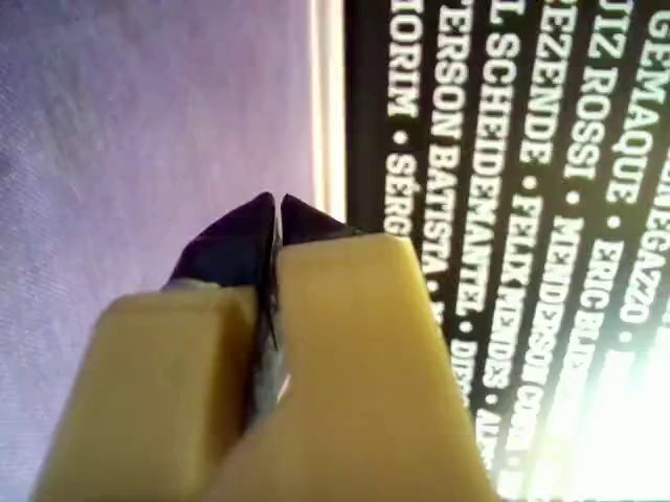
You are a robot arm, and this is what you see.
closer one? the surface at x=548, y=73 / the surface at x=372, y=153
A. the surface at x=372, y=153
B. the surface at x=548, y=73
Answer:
B
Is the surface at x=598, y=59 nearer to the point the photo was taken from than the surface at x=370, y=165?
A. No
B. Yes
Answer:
B
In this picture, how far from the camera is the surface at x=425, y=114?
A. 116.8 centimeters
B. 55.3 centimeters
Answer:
B
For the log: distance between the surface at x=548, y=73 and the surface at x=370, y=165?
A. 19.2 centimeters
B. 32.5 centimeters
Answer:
A
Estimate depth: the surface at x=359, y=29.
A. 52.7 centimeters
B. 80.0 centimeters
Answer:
A
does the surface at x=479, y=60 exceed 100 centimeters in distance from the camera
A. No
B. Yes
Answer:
A
